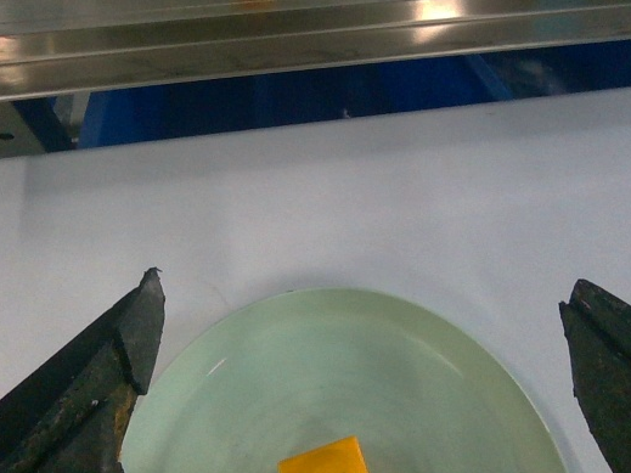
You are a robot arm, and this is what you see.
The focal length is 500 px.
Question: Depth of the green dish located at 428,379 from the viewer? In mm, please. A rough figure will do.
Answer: 219 millimeters

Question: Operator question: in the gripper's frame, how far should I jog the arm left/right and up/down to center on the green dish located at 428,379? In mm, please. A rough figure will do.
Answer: 41 millimeters right; 111 millimeters down

